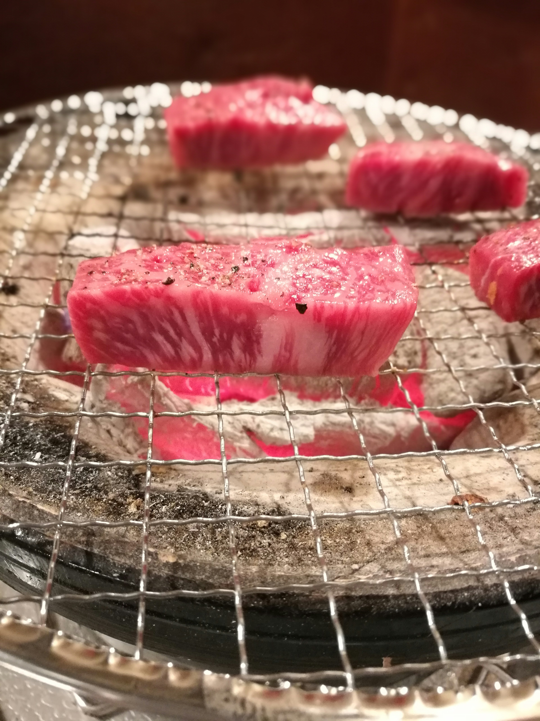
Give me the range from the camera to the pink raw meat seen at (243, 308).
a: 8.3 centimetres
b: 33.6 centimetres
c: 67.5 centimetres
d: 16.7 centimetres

d

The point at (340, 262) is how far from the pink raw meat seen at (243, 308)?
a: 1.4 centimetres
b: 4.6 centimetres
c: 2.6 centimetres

c

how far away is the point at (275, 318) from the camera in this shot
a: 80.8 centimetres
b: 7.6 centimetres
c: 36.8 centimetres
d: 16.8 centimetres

d

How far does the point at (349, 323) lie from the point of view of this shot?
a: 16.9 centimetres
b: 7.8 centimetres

a

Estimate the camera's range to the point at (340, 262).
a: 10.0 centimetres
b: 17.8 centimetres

b

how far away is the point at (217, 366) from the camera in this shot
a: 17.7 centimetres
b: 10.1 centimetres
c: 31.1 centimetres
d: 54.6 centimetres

a

